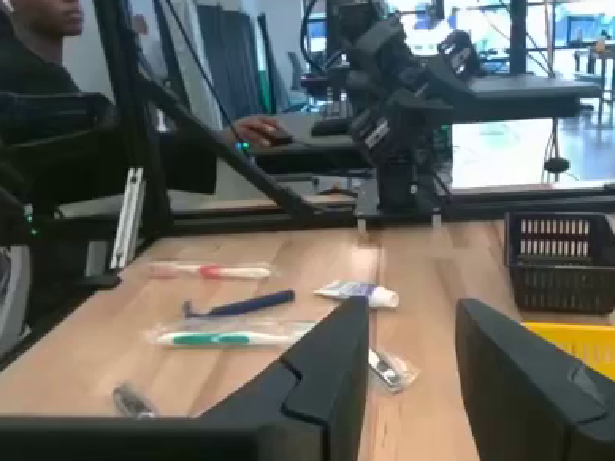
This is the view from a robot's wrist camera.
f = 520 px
**Question:** What's the depth to point x=393, y=368? A rough figure will do.
**Answer:** 41 cm

**Question:** Checking: how far is point x=195, y=274 from my camera right now? A rough figure will do.
**Answer:** 65 cm

**Question:** Distance, point x=141, y=361 to point x=195, y=274? A rough figure will do.
**Answer:** 19 cm

**Question:** What's the depth of point x=126, y=108 in this frame? A rough figure will do.
**Answer:** 74 cm

**Question:** What's the camera depth reading for point x=141, y=361? A rough figure will do.
**Answer:** 48 cm

**Question:** What's the depth to point x=154, y=411? A rough figure will do.
**Answer:** 41 cm

